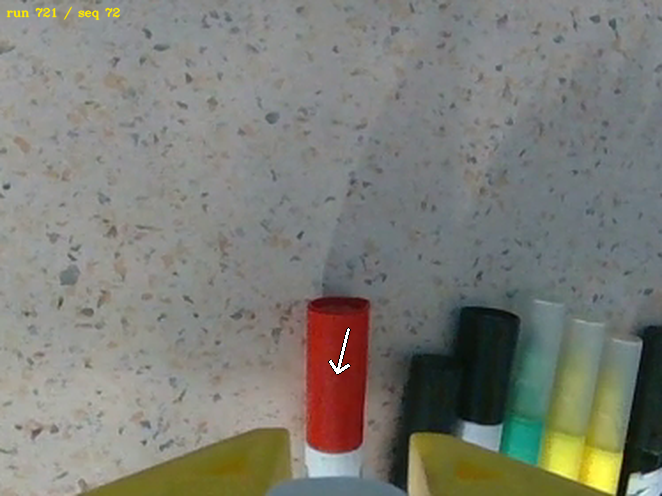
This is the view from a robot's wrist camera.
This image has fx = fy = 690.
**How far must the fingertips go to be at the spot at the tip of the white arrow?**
84 mm

